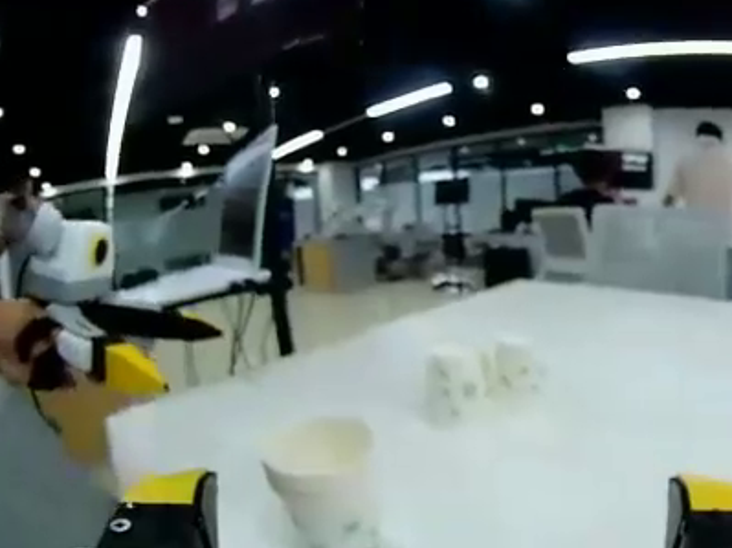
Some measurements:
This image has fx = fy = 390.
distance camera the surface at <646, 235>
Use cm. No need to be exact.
93 centimeters.

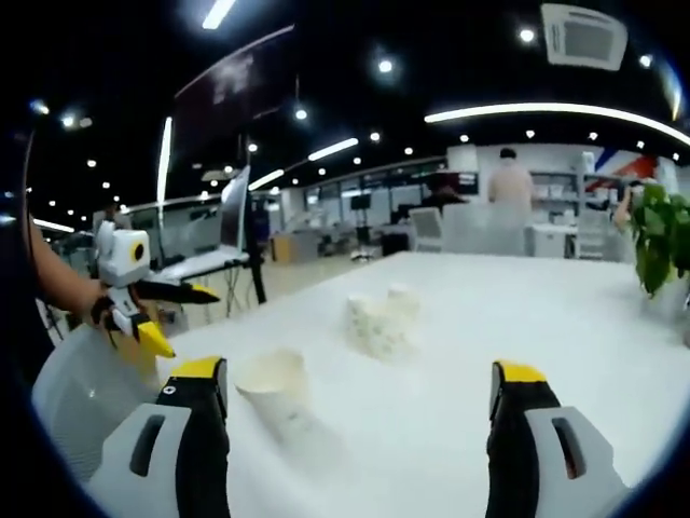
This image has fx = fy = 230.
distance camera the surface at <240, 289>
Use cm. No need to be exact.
351 centimeters.

